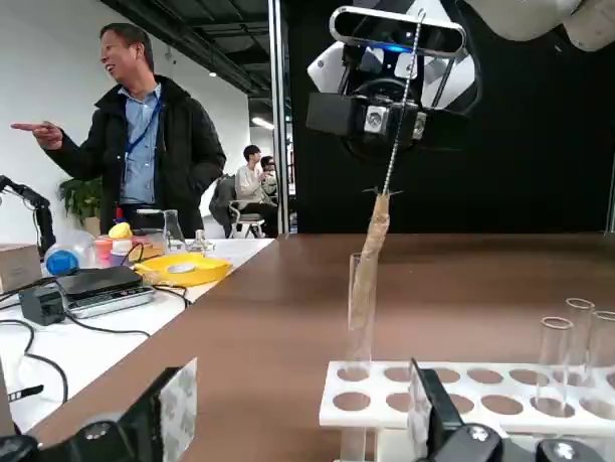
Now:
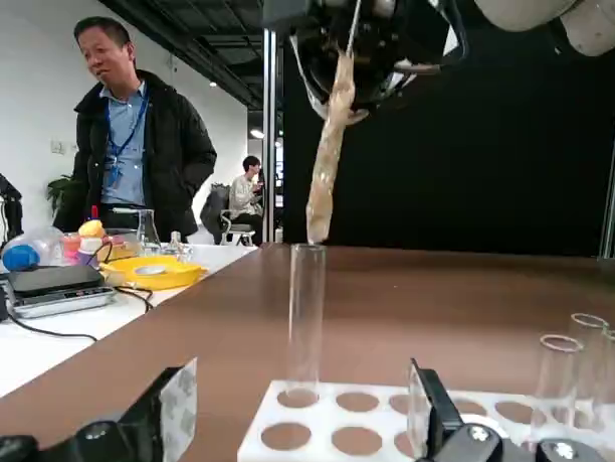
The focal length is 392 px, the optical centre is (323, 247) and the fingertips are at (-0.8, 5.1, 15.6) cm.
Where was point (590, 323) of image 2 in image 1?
[580, 306]
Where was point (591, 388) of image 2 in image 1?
[583, 355]
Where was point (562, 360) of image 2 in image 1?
[558, 336]
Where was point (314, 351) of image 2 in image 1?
[367, 338]
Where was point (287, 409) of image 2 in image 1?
[347, 382]
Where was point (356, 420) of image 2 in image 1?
[402, 387]
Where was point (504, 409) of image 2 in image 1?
[515, 374]
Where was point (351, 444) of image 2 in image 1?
[402, 405]
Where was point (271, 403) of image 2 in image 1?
[334, 378]
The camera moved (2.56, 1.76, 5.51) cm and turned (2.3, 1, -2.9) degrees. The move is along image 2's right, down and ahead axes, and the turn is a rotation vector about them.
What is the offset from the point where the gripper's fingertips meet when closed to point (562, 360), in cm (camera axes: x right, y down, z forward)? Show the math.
Match in image 1: (558, 336)
Lens distortion: small
Without the rotation = (558, 336) rotated by (-2.3, -1, 2.9) degrees = (546, 363)
Disparity in x = 546 - 562 = -16 px
Pixels from centre = 546 - 323 = 223 px
Depth = (focal length * move right - pixels from centre * move ahead) / disparity = (392 * 2.56 - 223 * 5.51) / (-16) = (1003.52 - 1228.73) / (-16) = -225.21 / (-16) = 14.1 cm
Right of the camera = (x - centre x) * depth / focal length = (562 - 323) * 14.1 / 392 = 8.6 cm
Down from the camera = (y - centre y) * depth / focal length = (360 - 247) * 14.1 / 392 = 4.1 cm
Offset = (right, down, depth) - fingertips = (8.6, 4.1, 14.1) - (-0.8, 5.1, 15.6) = (9.4, -1.0, -1.5) cm
Would closing now pinch that exact spot? no
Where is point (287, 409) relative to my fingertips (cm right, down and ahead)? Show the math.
Match in image 1: (347, 382)
Lens distortion: small
Without the rotation = (347, 382) rotated by (-2.3, -1, 2.9) degrees = (333, 401)
Disparity in x = 333 - 287 = 46 px
Pixels from centre = 333 - 323 = 10 px
Depth = (focal length * move right - pixels from centre * move ahead) / disparity = (392 * 2.56 - 10 * 5.51) / 46 = (1003.52 - 55.1) / 46 = 948.42 / 46 = 20.6 cm
Right of the camera = (x - centre x) * depth / focal length = (287 - 323) * 20.6 / 392 = -1.9 cm
Down from the camera = (y - centre y) * depth / focal length = (409 - 247) * 20.6 / 392 = 8.5 cm
Offset = (right, down, depth) - fingertips = (-1.9, 8.5, 20.6) - (-0.8, 5.1, 15.6) = (-1.1, 3.4, 5.0) cm
Would closing now pinch that exact spot? no
